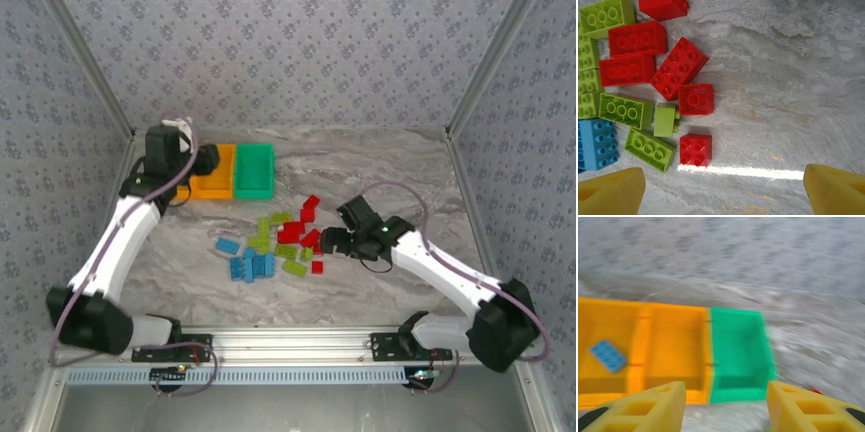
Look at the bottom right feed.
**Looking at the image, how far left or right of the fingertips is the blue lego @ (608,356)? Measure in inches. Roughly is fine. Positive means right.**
-9

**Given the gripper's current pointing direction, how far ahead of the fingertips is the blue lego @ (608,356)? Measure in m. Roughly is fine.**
0.19

